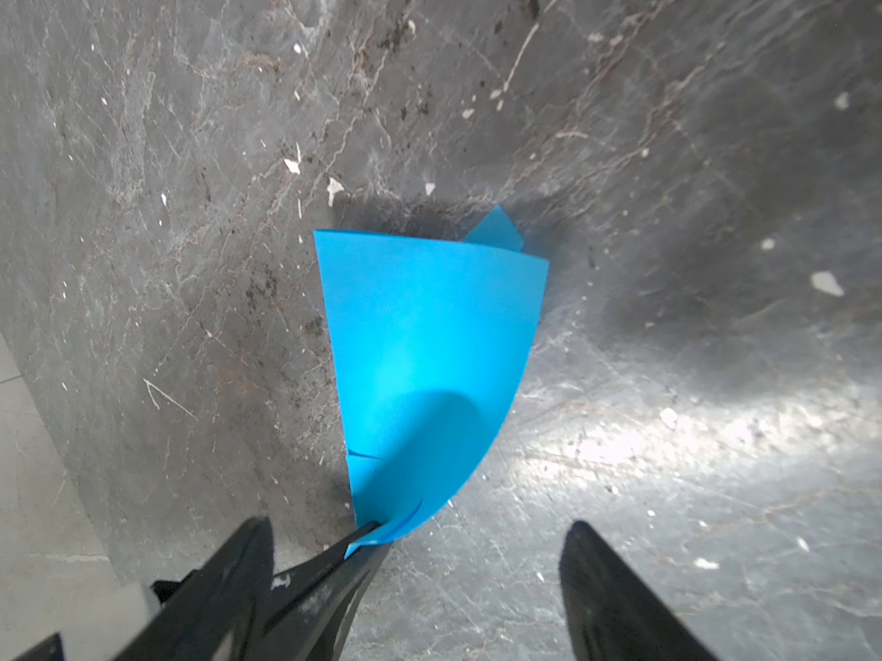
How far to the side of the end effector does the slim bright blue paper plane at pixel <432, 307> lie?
right by 0.7 centimetres
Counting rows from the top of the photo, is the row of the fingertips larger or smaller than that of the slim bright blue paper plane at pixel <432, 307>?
larger
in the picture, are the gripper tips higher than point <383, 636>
yes
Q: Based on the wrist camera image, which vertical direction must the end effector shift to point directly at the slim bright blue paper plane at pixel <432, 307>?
up
